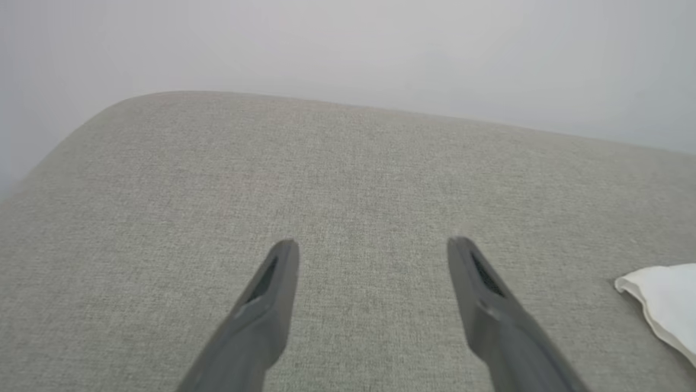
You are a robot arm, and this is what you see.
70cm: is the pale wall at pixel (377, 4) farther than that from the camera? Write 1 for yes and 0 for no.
0
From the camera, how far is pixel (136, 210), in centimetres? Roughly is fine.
The depth is 25cm.
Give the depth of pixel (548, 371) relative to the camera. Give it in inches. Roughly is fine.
I'd say 2in.
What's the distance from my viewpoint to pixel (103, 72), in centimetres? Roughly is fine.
Looks like 49cm.
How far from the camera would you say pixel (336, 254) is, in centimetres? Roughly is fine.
22cm, roughly.
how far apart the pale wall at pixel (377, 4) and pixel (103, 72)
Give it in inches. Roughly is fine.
Roughly 14in.
